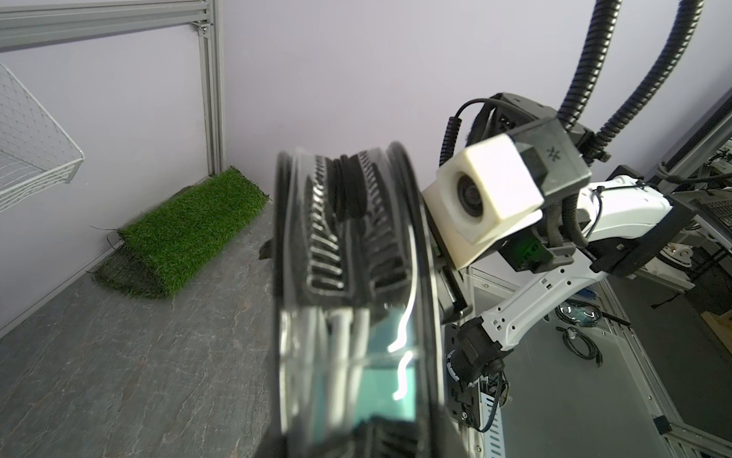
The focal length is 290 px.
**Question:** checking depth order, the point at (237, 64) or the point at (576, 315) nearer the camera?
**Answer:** That's the point at (237, 64).

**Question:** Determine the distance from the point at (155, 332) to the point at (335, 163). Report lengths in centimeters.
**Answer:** Roughly 59.0 centimeters.

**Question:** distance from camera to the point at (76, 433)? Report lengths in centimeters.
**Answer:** Roughly 38.9 centimeters from the viewpoint.

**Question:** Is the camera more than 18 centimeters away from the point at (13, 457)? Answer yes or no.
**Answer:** Yes.

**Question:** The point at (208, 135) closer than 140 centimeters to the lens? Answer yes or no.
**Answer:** Yes.

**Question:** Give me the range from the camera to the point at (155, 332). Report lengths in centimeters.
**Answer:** Maybe 50.5 centimeters.

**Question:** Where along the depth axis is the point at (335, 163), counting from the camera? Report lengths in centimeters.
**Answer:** The point at (335, 163) sits about 8.5 centimeters away.

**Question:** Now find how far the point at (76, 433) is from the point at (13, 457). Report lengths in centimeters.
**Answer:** It's about 6.1 centimeters.

